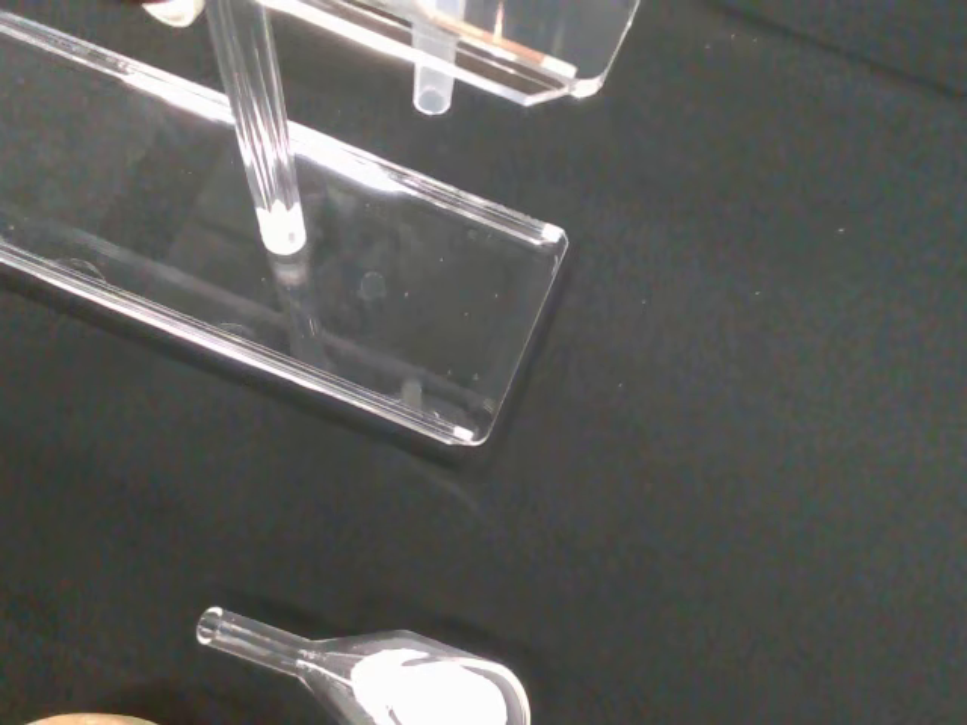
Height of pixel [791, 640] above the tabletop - 0.0 inches.
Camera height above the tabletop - 12.3 inches.
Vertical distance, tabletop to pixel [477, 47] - 7.2 inches.
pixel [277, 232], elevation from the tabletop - 0.7 inches.
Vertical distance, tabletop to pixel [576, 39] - 7.3 inches.
